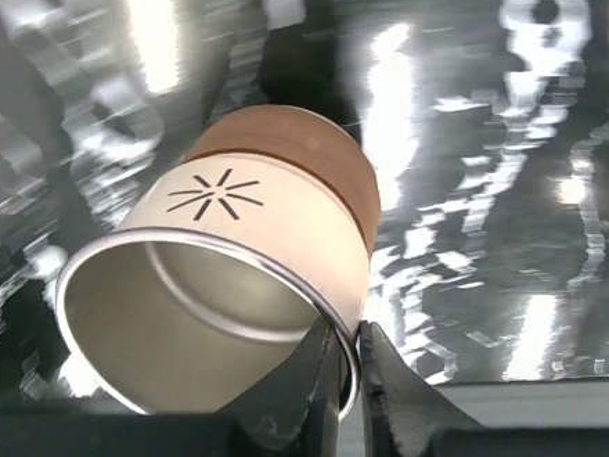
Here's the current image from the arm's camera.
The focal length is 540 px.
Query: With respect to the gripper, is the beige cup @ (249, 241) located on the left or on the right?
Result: Left, that's it.
